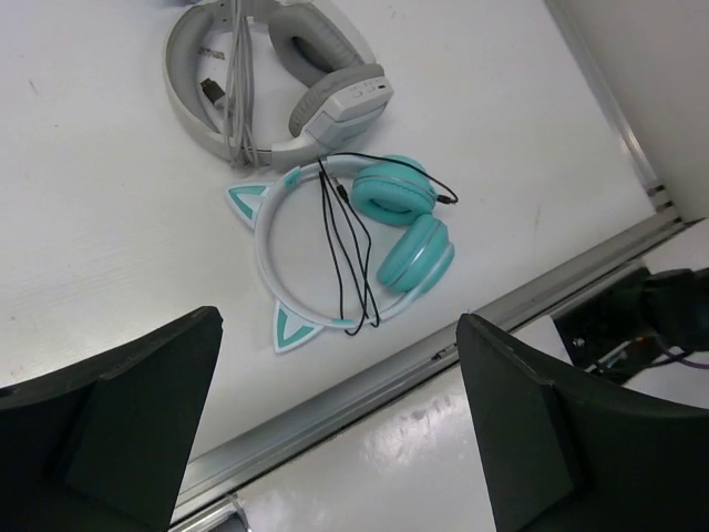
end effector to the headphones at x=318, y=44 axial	362 millimeters
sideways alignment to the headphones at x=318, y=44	Left: 33 millimeters
